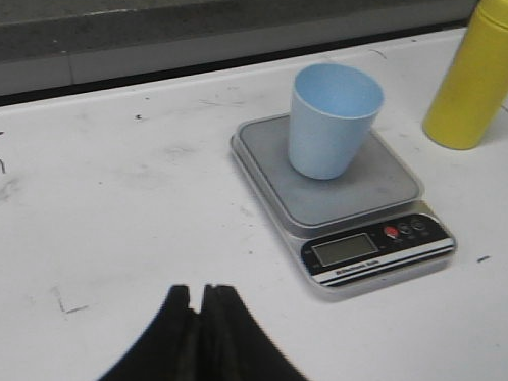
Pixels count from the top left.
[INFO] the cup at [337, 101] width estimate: 0.07 m.
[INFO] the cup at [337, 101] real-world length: 0.10 m.
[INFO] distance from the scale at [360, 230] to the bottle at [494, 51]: 0.22 m.
